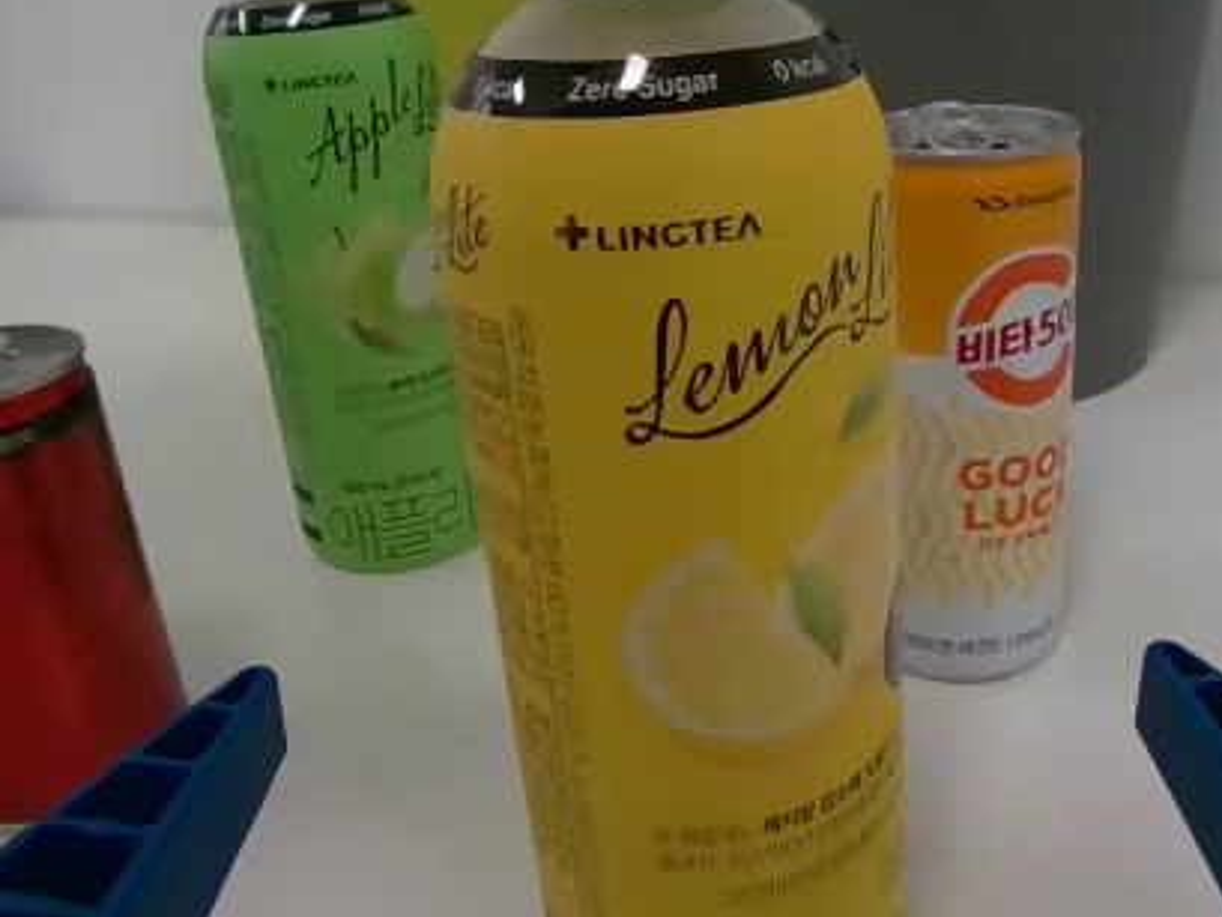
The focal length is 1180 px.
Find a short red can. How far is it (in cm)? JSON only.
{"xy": [88, 655], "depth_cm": 25.7}
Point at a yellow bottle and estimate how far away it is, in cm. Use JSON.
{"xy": [664, 243], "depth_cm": 13.4}
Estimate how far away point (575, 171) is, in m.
0.134
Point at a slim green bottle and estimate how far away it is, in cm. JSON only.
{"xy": [327, 112], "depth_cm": 30.7}
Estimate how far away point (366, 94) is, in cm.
31.0
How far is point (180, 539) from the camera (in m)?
0.386
